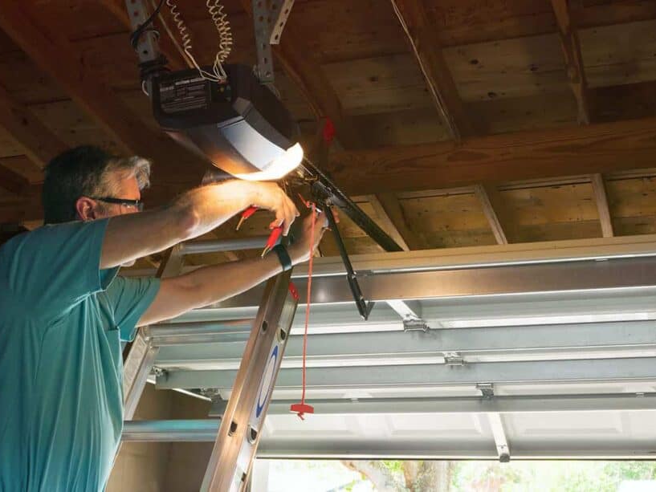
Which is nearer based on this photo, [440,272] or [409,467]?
[440,272]

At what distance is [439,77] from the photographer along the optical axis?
2.76 metres

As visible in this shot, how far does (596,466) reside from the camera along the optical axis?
15523mm

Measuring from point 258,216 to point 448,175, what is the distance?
4.60 ft

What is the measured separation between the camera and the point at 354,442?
4.52 meters

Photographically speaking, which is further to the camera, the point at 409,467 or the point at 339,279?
the point at 409,467

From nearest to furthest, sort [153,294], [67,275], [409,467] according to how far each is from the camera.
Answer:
[67,275]
[153,294]
[409,467]

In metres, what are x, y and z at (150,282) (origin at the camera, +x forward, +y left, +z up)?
(2.23, 0.48, -0.10)

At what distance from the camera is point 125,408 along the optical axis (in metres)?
2.59

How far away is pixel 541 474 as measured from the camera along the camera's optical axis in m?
15.6

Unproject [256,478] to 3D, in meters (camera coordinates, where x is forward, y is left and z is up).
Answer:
(5.12, 0.44, -1.45)

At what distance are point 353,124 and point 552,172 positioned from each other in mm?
910

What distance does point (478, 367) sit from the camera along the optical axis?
353 centimetres

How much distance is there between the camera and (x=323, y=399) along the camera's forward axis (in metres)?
4.20

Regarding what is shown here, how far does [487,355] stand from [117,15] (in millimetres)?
1949

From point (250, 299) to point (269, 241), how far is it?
925 mm

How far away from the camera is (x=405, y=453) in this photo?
4.40 metres

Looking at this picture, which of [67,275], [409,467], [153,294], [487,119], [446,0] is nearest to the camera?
[67,275]

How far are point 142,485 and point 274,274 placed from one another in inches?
138

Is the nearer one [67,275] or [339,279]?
[67,275]

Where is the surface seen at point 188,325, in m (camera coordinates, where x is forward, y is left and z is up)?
(2.70, 0.46, -0.26)

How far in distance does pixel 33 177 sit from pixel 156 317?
184 cm

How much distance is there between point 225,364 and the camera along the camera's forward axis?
151 inches
